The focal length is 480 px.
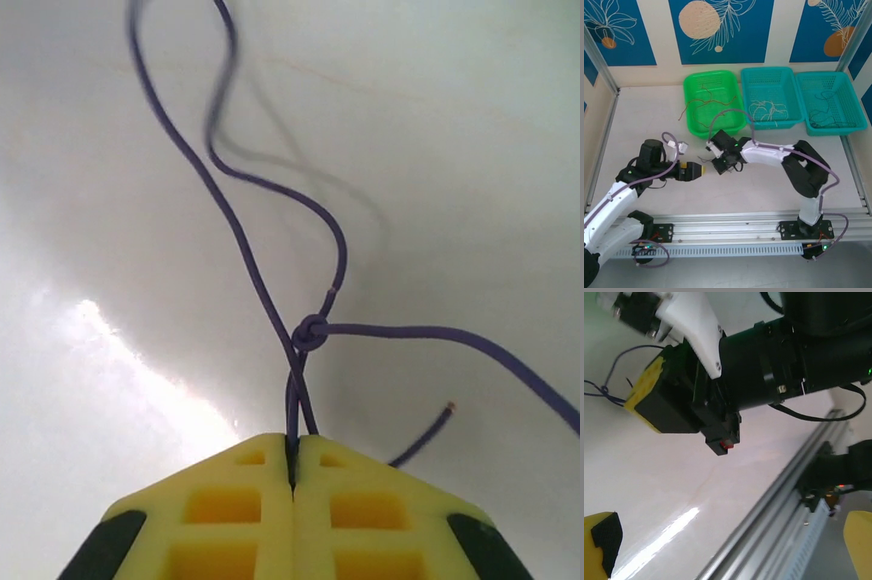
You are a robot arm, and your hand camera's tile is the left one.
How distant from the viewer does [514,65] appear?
0.104 meters

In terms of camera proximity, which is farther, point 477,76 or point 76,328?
point 76,328

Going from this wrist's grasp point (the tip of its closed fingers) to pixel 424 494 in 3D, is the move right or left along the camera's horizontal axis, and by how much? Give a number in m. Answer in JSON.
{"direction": "right", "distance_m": 0.019}

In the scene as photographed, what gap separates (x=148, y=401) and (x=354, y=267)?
0.213ft

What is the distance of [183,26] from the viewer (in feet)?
0.385

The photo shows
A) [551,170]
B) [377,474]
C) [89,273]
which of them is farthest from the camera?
[89,273]

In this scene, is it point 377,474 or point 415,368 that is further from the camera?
point 415,368

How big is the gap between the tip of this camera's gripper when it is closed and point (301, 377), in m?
0.024

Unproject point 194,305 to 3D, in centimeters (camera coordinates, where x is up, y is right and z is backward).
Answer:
(-0.4, -2.5, -12.2)

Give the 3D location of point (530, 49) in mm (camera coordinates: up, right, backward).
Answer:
(53, 53, -103)

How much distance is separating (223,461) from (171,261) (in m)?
0.059

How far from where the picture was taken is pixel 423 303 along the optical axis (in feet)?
0.365

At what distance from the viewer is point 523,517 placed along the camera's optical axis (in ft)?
0.363

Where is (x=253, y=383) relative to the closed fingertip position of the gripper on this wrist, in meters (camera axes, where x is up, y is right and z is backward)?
(0.010, -0.010, -0.027)

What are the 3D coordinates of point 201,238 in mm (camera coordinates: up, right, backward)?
(13, -22, -120)

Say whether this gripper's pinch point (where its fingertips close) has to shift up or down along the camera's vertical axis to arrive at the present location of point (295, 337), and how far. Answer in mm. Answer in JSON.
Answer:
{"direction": "up", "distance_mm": 22}

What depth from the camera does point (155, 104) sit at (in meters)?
0.120

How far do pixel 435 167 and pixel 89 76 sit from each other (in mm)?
91

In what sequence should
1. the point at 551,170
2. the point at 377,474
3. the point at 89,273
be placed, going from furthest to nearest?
the point at 89,273 > the point at 551,170 > the point at 377,474

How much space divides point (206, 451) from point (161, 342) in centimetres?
3.1

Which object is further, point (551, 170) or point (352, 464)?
point (551, 170)

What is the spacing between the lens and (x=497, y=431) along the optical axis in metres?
0.110

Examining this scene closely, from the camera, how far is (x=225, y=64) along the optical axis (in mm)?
116

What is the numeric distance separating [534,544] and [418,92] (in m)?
0.109

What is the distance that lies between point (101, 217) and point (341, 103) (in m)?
0.068

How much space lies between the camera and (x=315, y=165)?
114mm

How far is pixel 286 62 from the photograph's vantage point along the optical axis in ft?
0.372
